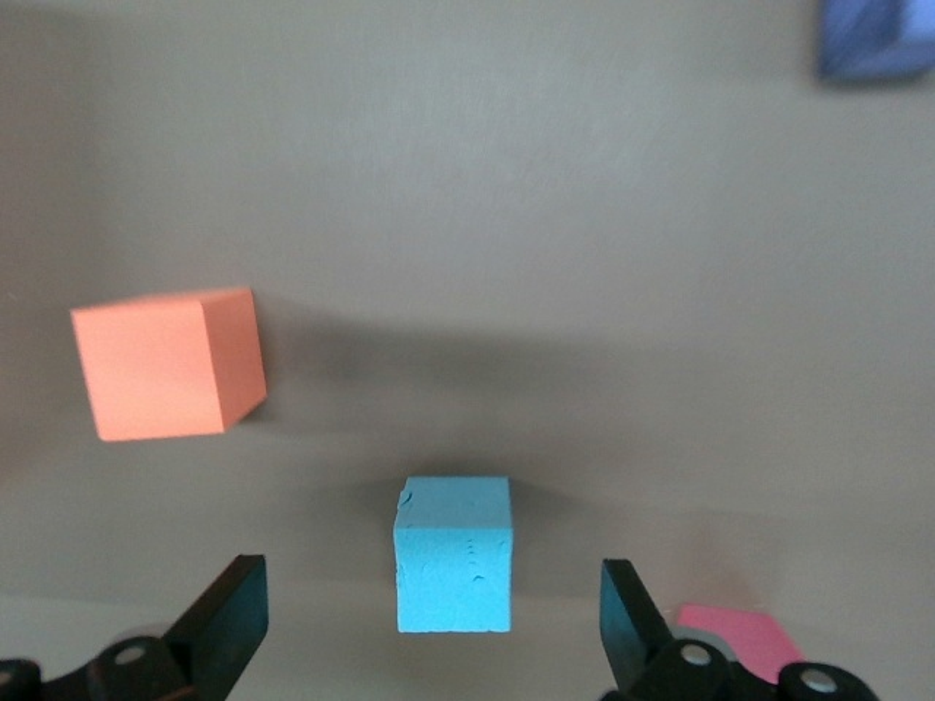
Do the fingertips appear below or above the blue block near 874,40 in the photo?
below
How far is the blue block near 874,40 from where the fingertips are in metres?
0.288
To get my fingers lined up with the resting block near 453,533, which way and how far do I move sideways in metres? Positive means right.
0.001
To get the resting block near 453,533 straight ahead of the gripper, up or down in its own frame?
down
